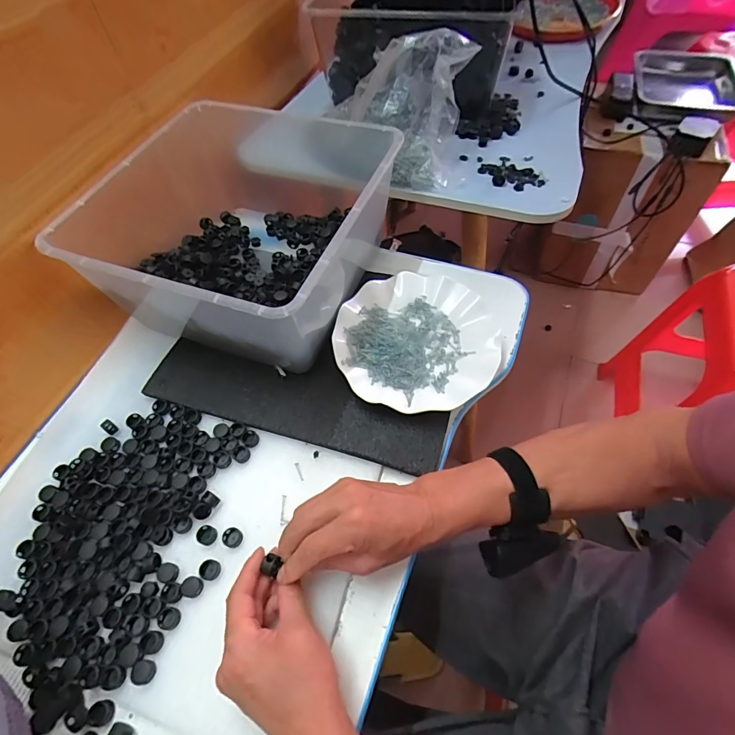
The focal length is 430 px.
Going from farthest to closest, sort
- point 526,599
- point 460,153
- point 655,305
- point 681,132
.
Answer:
1. point 655,305
2. point 681,132
3. point 460,153
4. point 526,599

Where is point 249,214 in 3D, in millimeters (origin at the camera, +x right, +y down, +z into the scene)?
(-181, -234, 655)

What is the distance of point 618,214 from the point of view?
1095 millimetres

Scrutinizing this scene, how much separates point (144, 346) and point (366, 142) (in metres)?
0.371

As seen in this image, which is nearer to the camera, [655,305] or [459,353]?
[459,353]

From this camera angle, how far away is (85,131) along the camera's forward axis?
0.507 meters

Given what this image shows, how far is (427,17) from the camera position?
0.545 m

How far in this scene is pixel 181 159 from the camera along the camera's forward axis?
582 millimetres

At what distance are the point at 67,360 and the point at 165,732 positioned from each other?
39.1 cm

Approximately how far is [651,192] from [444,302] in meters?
0.784

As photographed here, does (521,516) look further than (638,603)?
No

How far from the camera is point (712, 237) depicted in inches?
53.06

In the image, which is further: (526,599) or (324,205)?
(324,205)

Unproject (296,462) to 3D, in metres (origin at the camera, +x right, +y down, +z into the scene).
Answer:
(-0.073, 0.098, 0.441)

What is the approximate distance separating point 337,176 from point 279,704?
0.586 m

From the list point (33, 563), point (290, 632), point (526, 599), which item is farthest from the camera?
point (526, 599)

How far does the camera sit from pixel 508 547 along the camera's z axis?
1.281ft

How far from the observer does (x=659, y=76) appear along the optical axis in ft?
3.651

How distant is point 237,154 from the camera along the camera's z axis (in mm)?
612

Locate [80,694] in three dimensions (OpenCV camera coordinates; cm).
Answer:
(-23.4, 26.7, 34.9)

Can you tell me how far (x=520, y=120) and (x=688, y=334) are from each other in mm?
730

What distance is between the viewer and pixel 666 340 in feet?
3.562

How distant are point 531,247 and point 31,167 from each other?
3.455 feet
